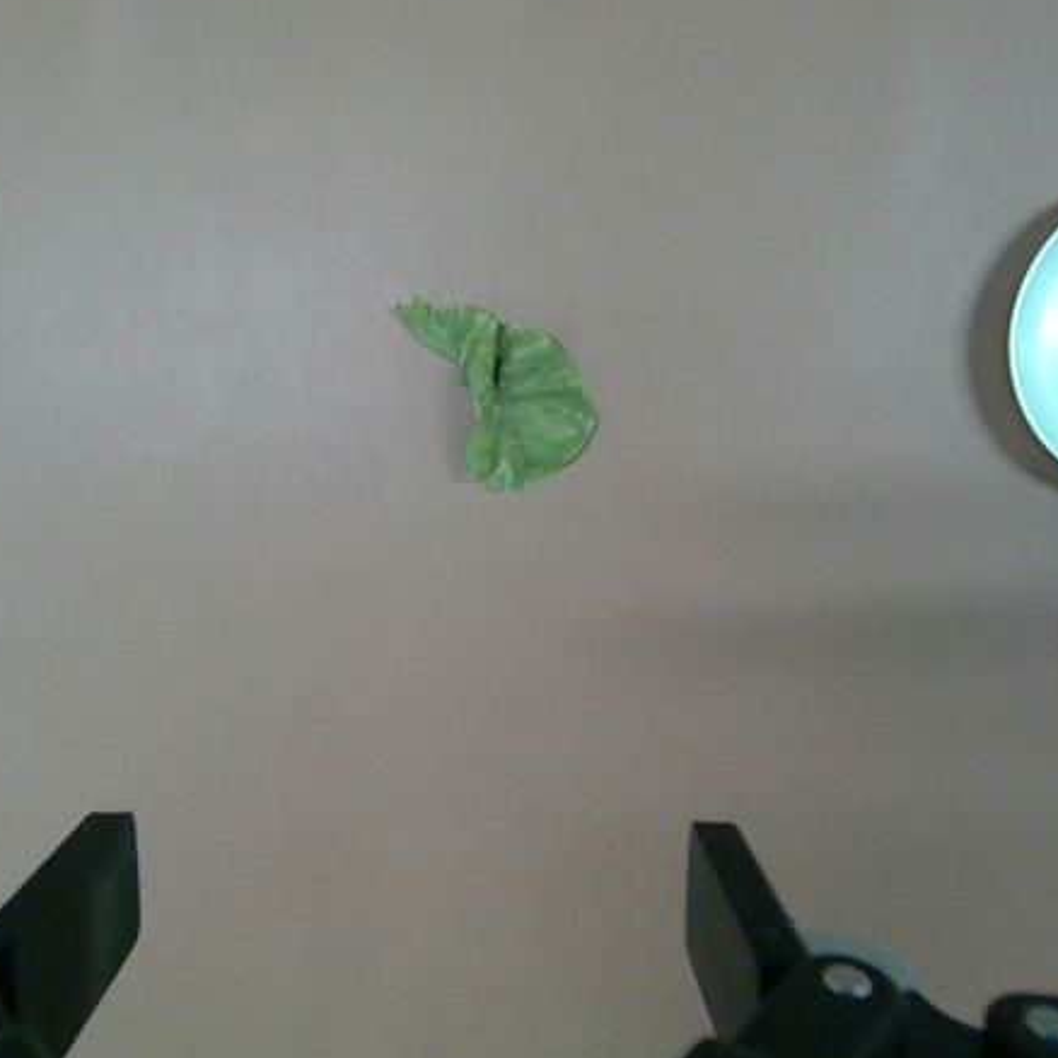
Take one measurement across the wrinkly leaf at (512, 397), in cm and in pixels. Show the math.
Physical span ≈ 11.8 cm
Opposite edges: (474, 308), (546, 474)
Span in the image = sqrt((546 - 474)^2 + (474 - 308)^2) = 181 px
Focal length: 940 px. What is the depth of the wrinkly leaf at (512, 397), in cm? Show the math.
Depth = focal length * physical span / span in the image = 940 * 11.8 / 181 = 61.3 cm
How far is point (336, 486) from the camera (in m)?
0.633
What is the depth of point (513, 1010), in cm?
66.9
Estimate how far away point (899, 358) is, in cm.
60.3
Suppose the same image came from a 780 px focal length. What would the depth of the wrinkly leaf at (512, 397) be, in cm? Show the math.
Depth = focal length * physical span / span in the image = 780 * 11.8 / 181 = 50.9 cm
